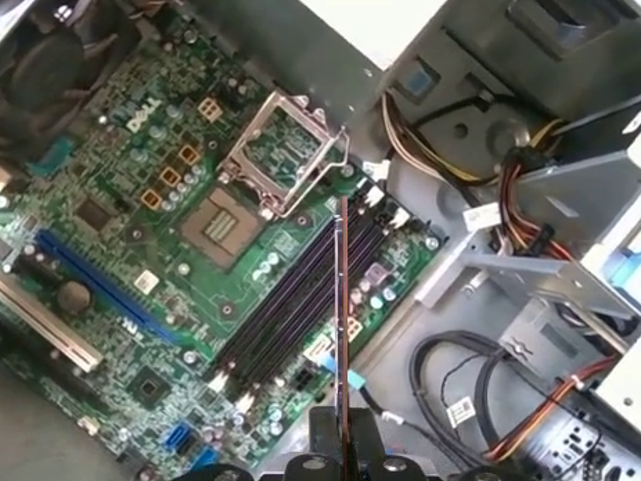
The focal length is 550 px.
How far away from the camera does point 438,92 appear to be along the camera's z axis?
36.9 cm

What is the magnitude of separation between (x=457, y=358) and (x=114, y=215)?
0.25 meters

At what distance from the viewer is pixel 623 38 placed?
0.24 meters

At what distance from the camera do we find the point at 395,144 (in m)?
0.35

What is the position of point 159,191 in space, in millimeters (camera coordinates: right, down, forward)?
(-103, -31, 348)

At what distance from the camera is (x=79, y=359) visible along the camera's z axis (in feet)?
1.09

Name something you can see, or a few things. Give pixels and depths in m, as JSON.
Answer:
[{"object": "processor socket", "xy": [223, 221], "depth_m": 0.350}]

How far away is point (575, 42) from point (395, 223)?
15.2 centimetres

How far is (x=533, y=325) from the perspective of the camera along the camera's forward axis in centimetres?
31.9

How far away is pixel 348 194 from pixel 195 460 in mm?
198

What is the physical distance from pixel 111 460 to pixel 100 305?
0.330 ft

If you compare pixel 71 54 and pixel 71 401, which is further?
pixel 71 401

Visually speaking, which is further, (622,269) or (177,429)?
(177,429)

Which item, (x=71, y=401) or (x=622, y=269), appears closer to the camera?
(x=622, y=269)

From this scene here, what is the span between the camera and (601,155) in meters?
0.24

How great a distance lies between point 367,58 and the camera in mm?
214

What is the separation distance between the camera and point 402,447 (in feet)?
1.21

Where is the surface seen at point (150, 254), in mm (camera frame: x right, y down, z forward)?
(-109, 9, 348)
